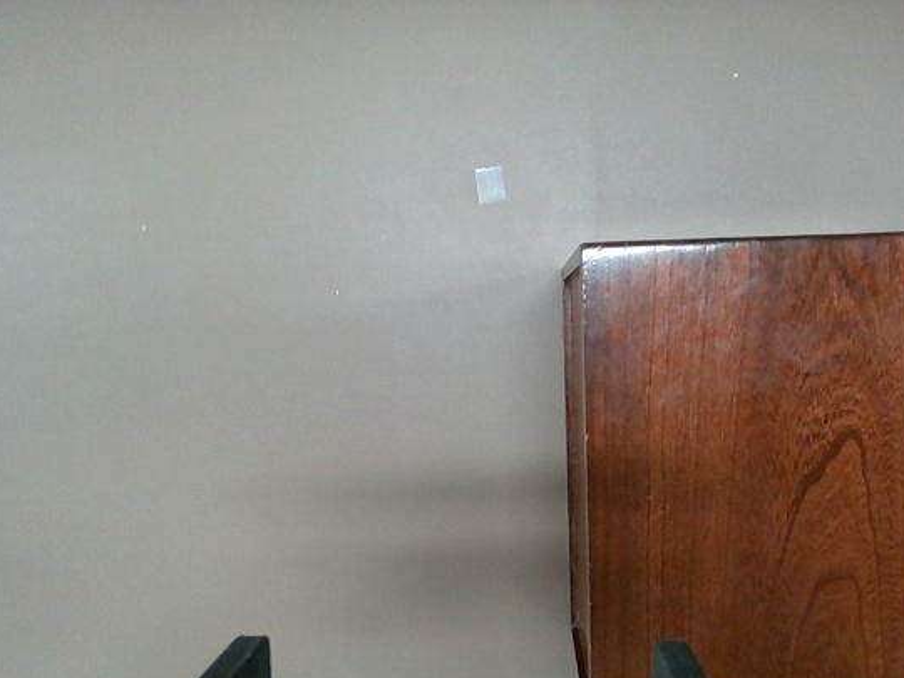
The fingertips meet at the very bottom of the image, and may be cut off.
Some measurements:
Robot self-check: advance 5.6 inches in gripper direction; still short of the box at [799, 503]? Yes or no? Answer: yes
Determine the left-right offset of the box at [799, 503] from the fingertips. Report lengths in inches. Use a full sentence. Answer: Compared with the fingertips, the box at [799, 503] sits off to the side by 7.3 inches right.
